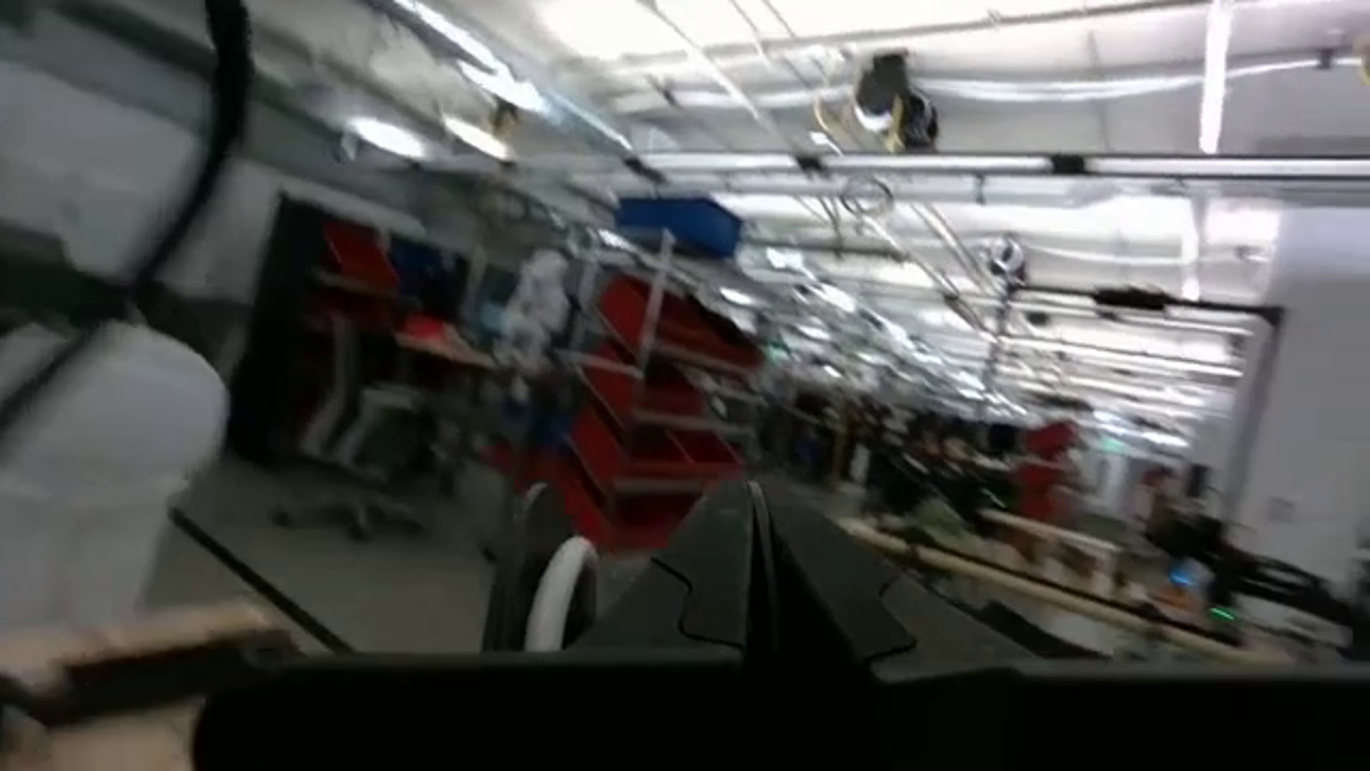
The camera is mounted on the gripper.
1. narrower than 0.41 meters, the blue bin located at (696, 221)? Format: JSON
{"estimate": true}
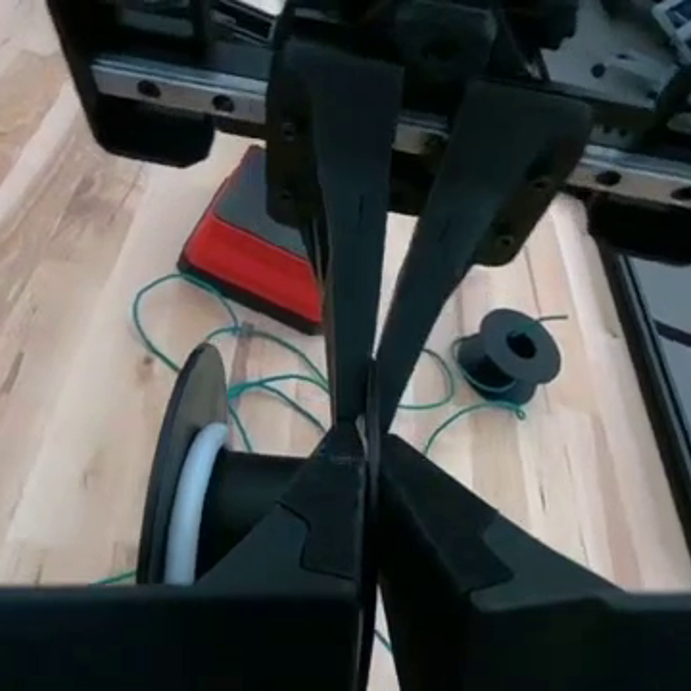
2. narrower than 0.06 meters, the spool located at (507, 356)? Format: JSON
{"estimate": false}
